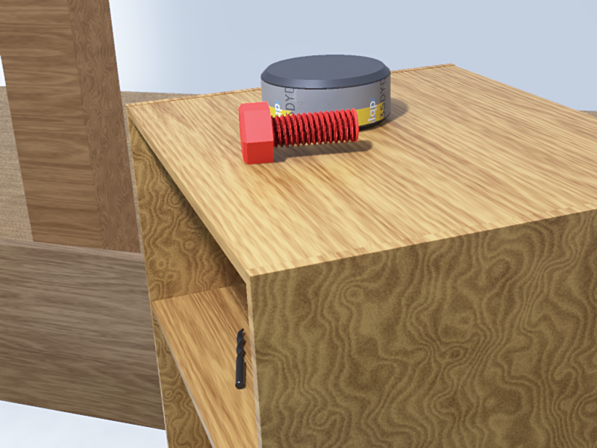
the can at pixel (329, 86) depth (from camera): 52 centimeters.
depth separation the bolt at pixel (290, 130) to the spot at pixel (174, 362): 23 centimeters.
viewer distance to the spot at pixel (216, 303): 67 centimeters.
